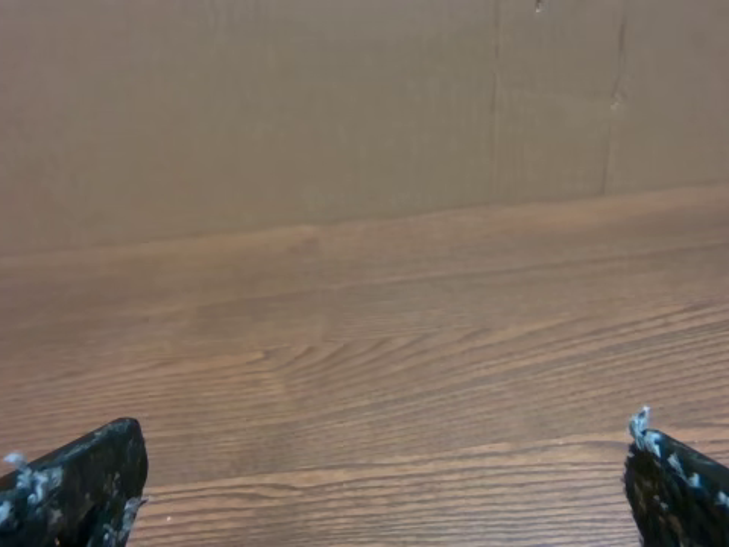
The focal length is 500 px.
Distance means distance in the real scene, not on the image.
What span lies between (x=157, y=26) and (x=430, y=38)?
0.951 feet

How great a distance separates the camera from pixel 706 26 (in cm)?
53.0

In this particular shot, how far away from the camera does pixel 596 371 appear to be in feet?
1.122

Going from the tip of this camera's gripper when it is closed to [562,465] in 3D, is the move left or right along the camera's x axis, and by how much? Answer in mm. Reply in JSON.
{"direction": "right", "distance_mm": 111}

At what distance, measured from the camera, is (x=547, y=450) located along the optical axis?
0.290 m

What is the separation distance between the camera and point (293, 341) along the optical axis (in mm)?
417

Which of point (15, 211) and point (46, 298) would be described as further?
point (15, 211)

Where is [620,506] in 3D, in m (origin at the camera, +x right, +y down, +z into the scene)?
(0.137, 0.124, 0.253)

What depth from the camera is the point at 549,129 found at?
22.89 inches

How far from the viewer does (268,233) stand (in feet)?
2.032

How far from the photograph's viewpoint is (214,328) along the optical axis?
447 millimetres

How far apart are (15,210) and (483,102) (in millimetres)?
578

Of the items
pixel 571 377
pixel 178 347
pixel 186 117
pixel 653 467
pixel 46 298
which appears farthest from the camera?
pixel 186 117

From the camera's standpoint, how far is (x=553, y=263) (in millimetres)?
480

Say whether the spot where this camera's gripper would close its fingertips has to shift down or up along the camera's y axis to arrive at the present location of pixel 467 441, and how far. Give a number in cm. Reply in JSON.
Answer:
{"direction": "down", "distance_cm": 7.1}

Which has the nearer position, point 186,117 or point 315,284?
point 315,284

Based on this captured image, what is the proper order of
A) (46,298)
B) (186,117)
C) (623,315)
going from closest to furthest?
1. (623,315)
2. (46,298)
3. (186,117)

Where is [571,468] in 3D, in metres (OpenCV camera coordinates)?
(0.120, 0.113, 0.277)

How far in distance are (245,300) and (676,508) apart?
0.439 metres

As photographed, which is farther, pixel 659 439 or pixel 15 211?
pixel 15 211

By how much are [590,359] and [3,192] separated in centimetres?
66.8

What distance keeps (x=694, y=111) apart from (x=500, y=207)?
26.1 centimetres

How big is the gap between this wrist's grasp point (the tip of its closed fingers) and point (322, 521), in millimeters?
202

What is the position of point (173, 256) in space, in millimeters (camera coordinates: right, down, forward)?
(-222, -21, 591)

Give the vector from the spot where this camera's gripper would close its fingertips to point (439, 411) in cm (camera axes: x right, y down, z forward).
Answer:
(4.6, 5.8, 23.3)

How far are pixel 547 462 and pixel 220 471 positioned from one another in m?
0.197

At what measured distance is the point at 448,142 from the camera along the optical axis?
1.926ft
